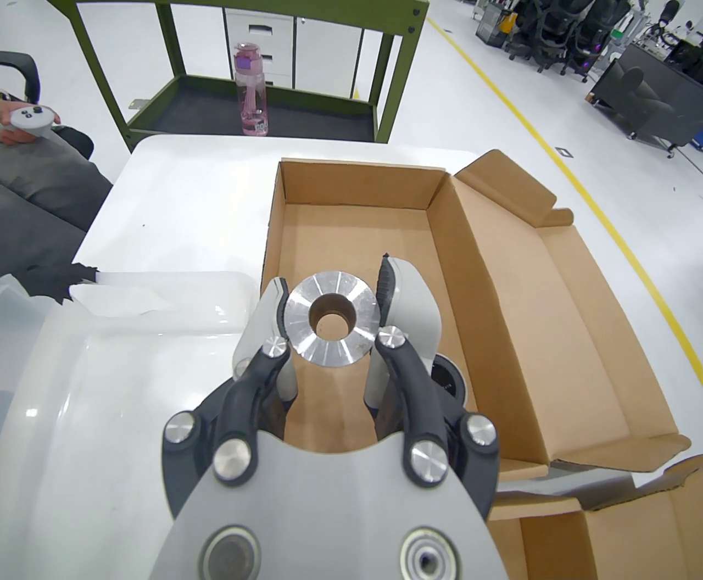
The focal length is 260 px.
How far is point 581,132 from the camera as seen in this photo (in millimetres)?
2058

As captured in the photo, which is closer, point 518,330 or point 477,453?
point 477,453

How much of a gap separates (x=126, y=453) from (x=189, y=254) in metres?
0.208

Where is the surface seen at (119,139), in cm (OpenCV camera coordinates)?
(-119.5, -75.2, 133.3)

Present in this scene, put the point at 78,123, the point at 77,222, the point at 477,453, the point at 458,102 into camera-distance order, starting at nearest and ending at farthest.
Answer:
the point at 477,453, the point at 77,222, the point at 78,123, the point at 458,102

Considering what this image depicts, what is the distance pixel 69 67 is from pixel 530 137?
3.474 metres

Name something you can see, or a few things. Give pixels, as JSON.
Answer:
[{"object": "metal ring", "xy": [330, 351]}]

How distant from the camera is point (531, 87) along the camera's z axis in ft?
7.995

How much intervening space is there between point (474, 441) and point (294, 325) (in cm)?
7.3

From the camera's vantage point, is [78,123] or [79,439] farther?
[78,123]

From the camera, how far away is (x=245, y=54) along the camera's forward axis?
59.6 cm

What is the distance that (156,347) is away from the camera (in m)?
0.256

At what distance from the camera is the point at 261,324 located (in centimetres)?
10.4

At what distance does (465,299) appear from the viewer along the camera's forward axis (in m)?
0.284

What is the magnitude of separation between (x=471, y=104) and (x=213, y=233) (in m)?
2.461

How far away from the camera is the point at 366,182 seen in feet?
1.119

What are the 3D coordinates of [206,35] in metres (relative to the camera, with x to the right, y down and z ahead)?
(-1.228, -2.209, 2.207)

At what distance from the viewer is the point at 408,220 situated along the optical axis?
1.209 ft
